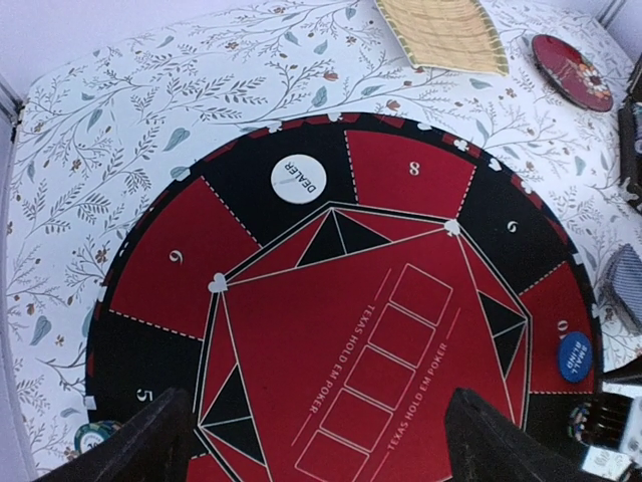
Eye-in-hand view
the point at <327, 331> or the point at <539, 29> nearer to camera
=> point at <327, 331>
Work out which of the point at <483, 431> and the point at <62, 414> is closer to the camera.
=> point at <483, 431>
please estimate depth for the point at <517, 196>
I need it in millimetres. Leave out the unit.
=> 302
